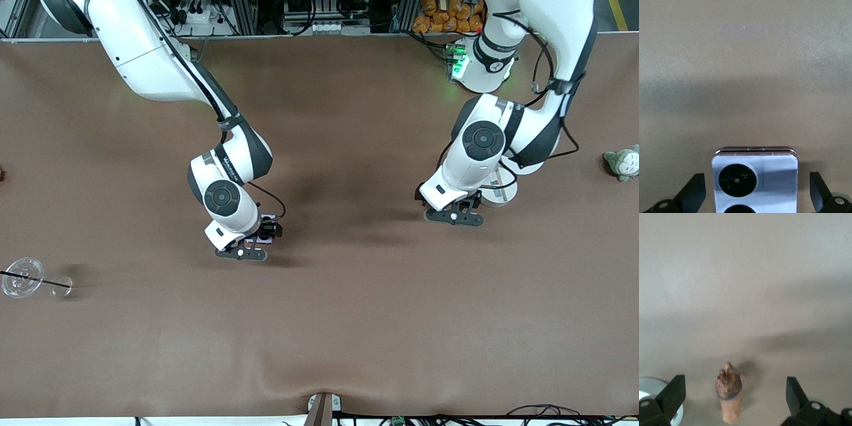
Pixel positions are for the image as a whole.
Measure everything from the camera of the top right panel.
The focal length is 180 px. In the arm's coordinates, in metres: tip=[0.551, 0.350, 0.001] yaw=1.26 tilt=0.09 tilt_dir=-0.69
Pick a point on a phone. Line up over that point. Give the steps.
Phone: pixel (755, 183)
Going straight down, the gripper lands at: (757, 175)
Offset right in the image ≈ -0.001 m
Offset up in the image ≈ 0.002 m
Image right, in the arm's axes = (cos(yaw), sin(yaw)) = (cos(1.26), sin(1.26)) = (0.306, 0.952)
Image up, in the arm's axes = (-sin(yaw), cos(yaw)) = (-0.952, 0.306)
Move = offset right * image right + offset up * image up = -0.001 * (0.306, 0.952) + 0.002 * (-0.952, 0.306) = (-0.002, 0.000) m
Target = tip + move = (0.551, 0.350) + (-0.002, 0.000) = (0.549, 0.350) m
Distance to move = sqrt((-0.002)^2 + 0.000^2) = 0.002 m
Already lined up (within 0.02 m)? 0.002 < 0.02, so yes
